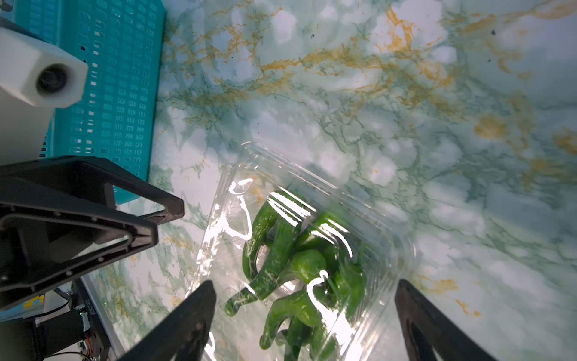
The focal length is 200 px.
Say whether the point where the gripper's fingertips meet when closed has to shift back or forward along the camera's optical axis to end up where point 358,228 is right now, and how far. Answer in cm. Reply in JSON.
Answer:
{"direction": "forward", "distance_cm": 6.9}

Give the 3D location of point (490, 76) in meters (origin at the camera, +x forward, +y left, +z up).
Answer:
(0.127, -0.122, 0.059)

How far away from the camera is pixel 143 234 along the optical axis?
133 mm

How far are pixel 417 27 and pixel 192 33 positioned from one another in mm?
266

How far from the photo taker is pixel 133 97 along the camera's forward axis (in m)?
0.278

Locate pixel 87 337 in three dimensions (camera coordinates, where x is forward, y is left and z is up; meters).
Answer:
(0.433, 0.454, -0.321)

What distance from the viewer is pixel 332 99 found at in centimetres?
17.5

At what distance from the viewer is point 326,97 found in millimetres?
177

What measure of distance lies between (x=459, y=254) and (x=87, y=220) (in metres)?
0.236

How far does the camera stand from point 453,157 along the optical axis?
136mm

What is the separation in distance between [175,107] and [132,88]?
60mm

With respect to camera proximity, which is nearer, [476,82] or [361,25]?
[476,82]

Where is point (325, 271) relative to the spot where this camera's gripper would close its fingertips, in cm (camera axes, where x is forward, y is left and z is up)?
(5.6, -1.9, -1.5)

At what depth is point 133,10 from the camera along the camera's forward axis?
0.836 ft

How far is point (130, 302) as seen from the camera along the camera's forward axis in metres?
0.347

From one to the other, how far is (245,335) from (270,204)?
0.471ft

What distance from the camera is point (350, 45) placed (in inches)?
6.62

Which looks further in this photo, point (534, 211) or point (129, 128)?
point (129, 128)

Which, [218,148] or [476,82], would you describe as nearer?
[476,82]

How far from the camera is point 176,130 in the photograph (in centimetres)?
27.8

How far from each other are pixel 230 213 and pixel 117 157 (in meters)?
0.192

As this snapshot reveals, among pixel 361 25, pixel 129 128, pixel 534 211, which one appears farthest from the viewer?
pixel 129 128

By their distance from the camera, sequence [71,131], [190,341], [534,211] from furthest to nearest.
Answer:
[71,131], [534,211], [190,341]

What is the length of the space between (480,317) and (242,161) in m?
0.223

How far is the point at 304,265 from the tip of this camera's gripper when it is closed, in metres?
0.058

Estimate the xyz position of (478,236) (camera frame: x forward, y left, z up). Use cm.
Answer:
(13.0, -11.6, -3.6)

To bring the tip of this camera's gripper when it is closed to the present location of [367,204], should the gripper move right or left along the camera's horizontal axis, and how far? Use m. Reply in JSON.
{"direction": "right", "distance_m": 0.055}
